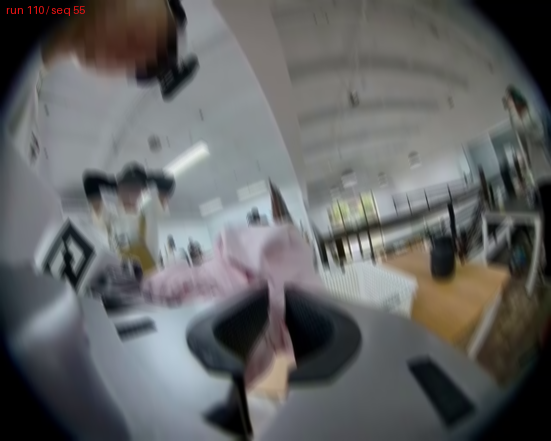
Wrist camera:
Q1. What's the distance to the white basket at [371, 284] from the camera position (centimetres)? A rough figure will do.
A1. 45

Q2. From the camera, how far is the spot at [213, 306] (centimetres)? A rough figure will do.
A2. 7

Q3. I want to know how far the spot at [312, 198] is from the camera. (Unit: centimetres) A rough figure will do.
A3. 683

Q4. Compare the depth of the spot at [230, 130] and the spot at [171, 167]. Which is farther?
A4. spot at [230, 130]

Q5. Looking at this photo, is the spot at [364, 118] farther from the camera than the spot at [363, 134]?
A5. No

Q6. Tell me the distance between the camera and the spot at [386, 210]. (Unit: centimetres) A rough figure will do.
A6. 583

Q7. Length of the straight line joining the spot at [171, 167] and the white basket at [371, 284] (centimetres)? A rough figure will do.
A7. 308

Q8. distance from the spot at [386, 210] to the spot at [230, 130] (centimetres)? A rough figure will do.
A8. 796

